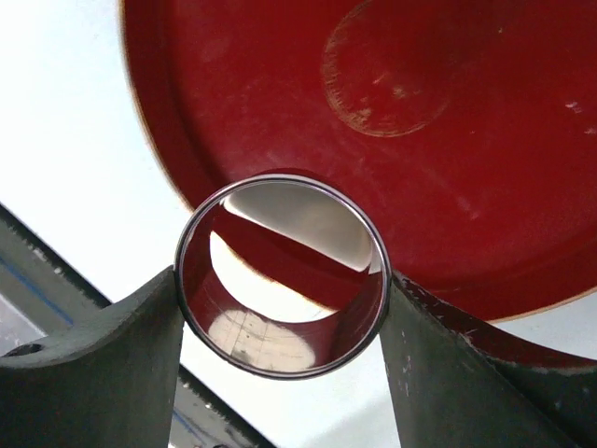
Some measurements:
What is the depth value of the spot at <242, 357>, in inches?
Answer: 5 in
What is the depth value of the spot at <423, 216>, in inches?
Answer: 10 in
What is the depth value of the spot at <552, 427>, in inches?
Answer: 2 in
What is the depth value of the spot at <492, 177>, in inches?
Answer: 9 in
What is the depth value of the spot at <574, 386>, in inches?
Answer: 2 in
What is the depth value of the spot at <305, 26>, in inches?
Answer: 8 in
